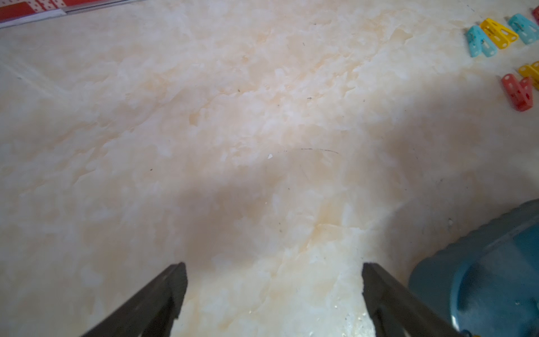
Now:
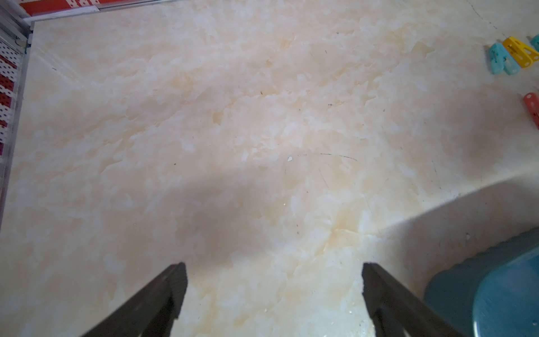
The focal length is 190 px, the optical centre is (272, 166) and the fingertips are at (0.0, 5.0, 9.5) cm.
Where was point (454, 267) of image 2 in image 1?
[437, 253]
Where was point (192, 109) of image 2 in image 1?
[167, 111]
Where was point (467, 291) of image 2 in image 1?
[449, 277]
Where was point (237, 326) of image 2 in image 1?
[221, 331]
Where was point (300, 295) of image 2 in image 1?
[285, 293]
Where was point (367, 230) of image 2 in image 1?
[350, 223]
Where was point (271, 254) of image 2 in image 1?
[254, 255]
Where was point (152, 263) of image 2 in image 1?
[131, 273]
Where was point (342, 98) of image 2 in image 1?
[321, 91]
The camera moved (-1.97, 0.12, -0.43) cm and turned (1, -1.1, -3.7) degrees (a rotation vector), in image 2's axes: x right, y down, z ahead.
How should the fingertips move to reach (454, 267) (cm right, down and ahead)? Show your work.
Match in image 1: (437, 253)
Lens distortion: small
Corrected for the turn = (437, 253) rotated by (-1, 1.1, 3.7) degrees = (439, 269)
Shift in x = 439 - 454 = -15 px
Pixels from centre = 439 - 272 = 167 px
Depth = (focal length * move right - pixels from centre * move ahead) / shift = (190 * (-1.97) - 167 * (-0.43)) / (-15) = (-374.3 - (-71.81)) / (-15) = -302.49 / (-15) = 20.2 cm
Right of the camera ~ 19.5 cm
Down from the camera ~ 10.2 cm
Offset = (right, down, depth) - fingertips = (19.5, 10.2, 20.2) - (0.0, 5.0, 9.5) = (19.5, 5.2, 10.7) cm
Would closing now pinch that exact spot? no
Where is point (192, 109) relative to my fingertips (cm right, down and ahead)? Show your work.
Match in image 1: (167, 111)
Lens distortion: small
Corrected for the turn = (167, 111) rotated by (-1, 1.1, 3.7) degrees = (176, 109)
Shift in x = 176 - 192 = -16 px
Pixels from centre = 176 - 272 = -96 px
Depth = (focal length * move right - pixels from centre * move ahead) / shift = (190 * (-1.97) - (-96) * (-0.43)) / (-16) = (-374.3 - 41.28) / (-16) = -415.58 / (-16) = 26.0 cm
Right of the camera ~ -10.9 cm
Down from the camera ~ -7.3 cm
Offset = (right, down, depth) - fingertips = (-10.9, -7.3, 26.0) - (0.0, 5.0, 9.5) = (-10.9, -12.3, 16.5) cm
Would closing now pinch that exact spot? no
